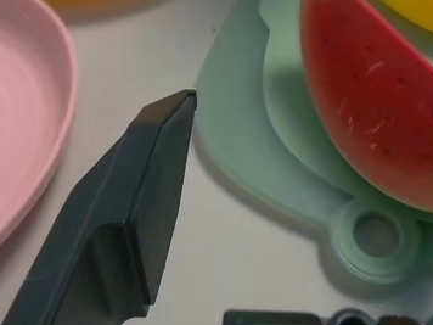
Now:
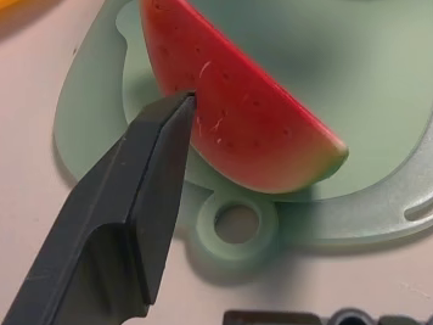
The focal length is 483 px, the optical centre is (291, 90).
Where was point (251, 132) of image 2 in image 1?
[419, 142]
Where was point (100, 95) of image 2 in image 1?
[238, 79]
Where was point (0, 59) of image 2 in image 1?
[143, 29]
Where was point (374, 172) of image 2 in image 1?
out of view
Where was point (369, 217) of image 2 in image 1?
out of view
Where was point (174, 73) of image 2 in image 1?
[331, 68]
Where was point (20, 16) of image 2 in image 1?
out of view
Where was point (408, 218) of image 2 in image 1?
out of view
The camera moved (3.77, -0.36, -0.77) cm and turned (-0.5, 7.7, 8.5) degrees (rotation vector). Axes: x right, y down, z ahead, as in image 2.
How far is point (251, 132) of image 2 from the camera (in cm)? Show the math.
Match in image 1: (419, 142)
Lens distortion: small
Without the rotation = (419, 142) rotated by (0.5, -7.7, -8.5) degrees = (357, 122)
Shift in x = 357 − 251 = 106 px
Pixels from centre = 357 − 291 = 66 px
Depth = (focal length × move right − pixels from centre × move ahead) ÷ shift = (483 × 3.77 − 66 × (-0.77)) ÷ 106 = (1820.91 − (-50.82)) ÷ 106 = 1871.73 ÷ 106 = 17.7 cm
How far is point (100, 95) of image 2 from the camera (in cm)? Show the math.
Match in image 1: (238, 79)
Lens distortion: small
Without the rotation = (238, 79) rotated by (0.5, -7.7, -8.5) degrees = (170, 88)
Shift in x = 170 − 100 = 70 px
Pixels from centre = 170 − 291 = -121 px
Depth = (focal length × move right − pixels from centre × move ahead) ÷ shift = (483 × 3.77 − (-121) × (-0.77)) ÷ 70 = (1820.91 − 93.17) ÷ 70 = 1727.74 ÷ 70 = 24.7 cm
